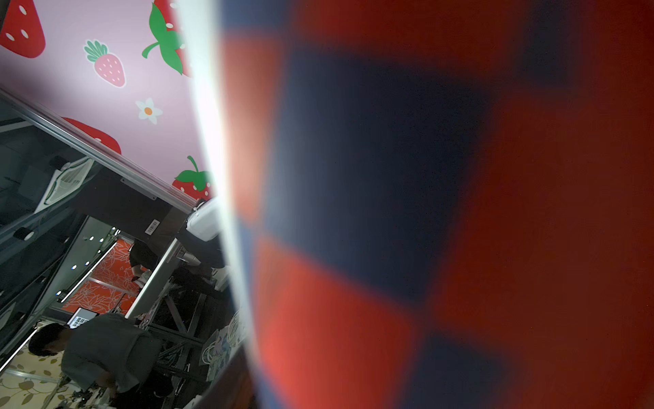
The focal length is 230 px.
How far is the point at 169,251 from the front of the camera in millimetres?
799

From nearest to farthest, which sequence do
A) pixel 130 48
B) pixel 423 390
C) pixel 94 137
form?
pixel 423 390, pixel 130 48, pixel 94 137

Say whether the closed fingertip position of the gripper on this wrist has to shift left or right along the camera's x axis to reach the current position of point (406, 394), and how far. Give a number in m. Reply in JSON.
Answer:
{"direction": "right", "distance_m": 0.021}

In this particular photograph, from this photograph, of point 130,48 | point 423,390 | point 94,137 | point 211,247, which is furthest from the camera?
point 94,137

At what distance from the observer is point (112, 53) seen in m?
0.557

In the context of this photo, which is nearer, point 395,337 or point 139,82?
point 395,337

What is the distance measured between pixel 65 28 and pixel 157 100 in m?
0.209

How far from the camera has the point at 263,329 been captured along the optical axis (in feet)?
0.213

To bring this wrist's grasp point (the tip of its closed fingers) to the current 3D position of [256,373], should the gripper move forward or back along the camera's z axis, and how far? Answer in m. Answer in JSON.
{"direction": "back", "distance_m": 0.030}

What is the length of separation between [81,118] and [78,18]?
0.718ft

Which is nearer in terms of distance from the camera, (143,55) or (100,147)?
(143,55)

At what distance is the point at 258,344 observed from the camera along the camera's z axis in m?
0.074

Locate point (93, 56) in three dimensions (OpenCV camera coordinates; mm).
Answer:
(-556, -325, 554)

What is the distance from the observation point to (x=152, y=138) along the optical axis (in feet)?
2.144

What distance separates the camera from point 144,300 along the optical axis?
0.776 m

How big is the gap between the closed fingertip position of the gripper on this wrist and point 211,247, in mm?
432

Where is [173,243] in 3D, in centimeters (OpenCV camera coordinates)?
(-52.7, 14.1, 80.7)

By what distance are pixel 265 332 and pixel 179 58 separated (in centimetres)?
72.4

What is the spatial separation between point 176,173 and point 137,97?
8.26 inches

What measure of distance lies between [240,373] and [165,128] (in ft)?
2.478

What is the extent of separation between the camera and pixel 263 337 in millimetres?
65

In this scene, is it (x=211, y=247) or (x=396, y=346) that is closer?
(x=396, y=346)

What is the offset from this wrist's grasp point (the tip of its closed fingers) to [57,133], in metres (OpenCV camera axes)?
(-0.690, -0.213, 0.497)

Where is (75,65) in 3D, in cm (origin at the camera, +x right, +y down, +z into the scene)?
(-60.4, -30.6, 55.6)

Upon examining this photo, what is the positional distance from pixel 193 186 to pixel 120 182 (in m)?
0.252

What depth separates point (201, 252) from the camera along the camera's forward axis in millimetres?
457

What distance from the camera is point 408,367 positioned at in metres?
0.054
